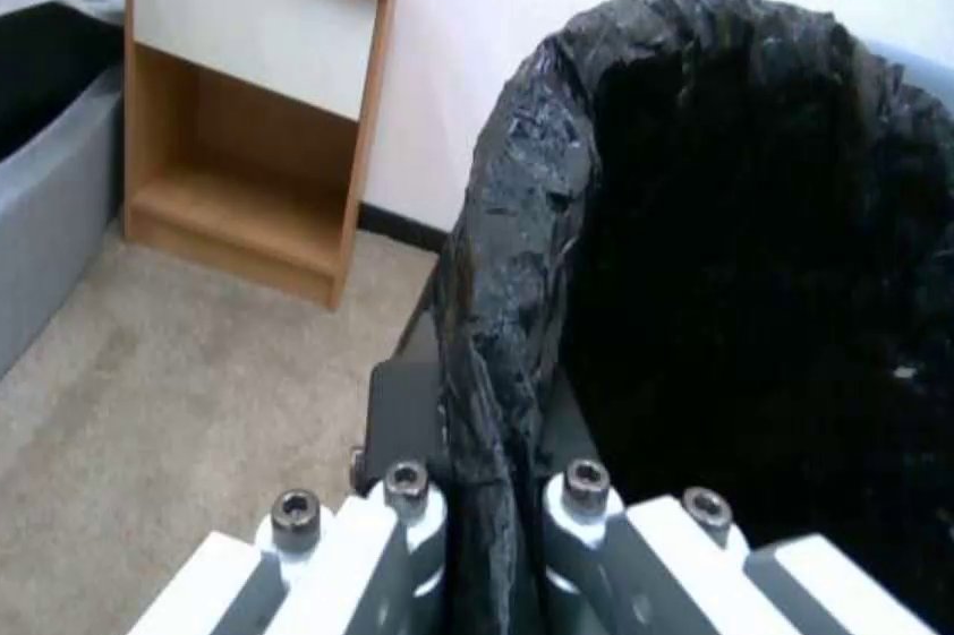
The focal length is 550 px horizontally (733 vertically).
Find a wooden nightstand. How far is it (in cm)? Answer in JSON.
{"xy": [257, 45], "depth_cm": 86.1}
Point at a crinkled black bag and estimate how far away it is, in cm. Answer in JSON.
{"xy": [706, 224], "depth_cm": 18.3}
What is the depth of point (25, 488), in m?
0.63
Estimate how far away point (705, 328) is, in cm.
20.7
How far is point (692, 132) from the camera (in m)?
0.16
